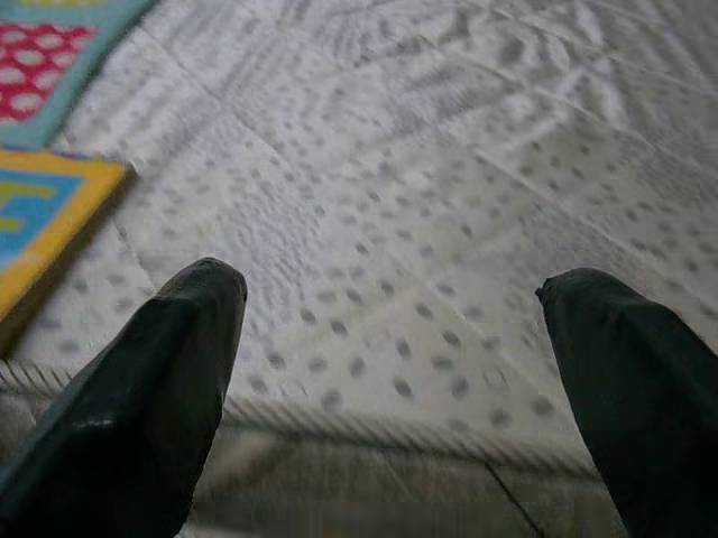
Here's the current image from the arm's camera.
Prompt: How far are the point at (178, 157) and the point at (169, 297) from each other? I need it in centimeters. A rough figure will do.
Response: 23 cm

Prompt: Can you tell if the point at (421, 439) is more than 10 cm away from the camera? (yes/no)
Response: yes

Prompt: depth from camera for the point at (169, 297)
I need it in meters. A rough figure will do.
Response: 0.08 m

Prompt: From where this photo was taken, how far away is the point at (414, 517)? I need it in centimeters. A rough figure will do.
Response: 18 cm

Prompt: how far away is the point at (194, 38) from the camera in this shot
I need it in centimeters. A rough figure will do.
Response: 39 cm

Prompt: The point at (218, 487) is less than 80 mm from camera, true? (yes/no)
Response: no

